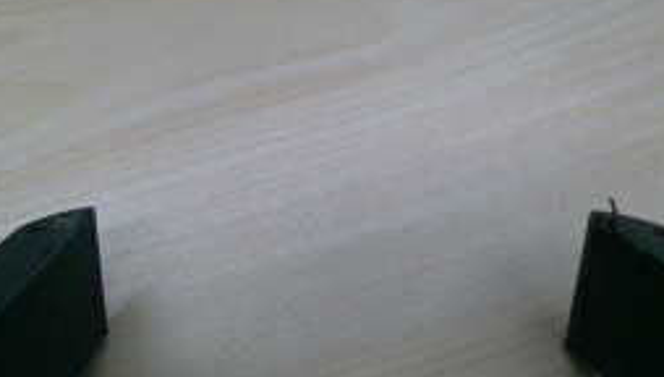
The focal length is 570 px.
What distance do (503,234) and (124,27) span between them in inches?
3.94

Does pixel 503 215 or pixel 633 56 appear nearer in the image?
pixel 503 215

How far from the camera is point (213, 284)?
10.8 centimetres

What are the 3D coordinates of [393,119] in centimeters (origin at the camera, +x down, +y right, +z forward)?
(-1.5, 1.3, 12.7)

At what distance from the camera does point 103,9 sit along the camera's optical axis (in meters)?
0.139

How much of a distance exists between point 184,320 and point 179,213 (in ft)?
0.072

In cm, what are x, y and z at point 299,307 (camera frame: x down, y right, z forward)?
(2.3, -0.6, 10.7)

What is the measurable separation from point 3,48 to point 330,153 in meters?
0.083

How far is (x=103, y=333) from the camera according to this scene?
100mm

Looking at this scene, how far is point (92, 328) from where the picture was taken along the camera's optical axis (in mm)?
89

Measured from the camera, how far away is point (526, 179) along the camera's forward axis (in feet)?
0.398

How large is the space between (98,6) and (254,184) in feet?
0.216

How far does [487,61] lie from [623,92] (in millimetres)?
31

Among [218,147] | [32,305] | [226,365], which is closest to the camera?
[32,305]

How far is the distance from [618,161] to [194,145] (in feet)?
0.295

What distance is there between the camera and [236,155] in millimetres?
120

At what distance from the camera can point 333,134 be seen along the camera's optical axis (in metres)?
0.124

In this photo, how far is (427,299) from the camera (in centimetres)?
10.9

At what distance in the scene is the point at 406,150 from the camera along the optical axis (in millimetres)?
123

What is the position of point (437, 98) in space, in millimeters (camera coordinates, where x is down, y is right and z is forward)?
(-20, 23, 131)

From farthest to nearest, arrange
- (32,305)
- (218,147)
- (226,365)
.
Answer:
1. (218,147)
2. (226,365)
3. (32,305)

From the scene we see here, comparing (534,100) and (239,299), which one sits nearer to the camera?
(239,299)

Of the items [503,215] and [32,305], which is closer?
[32,305]
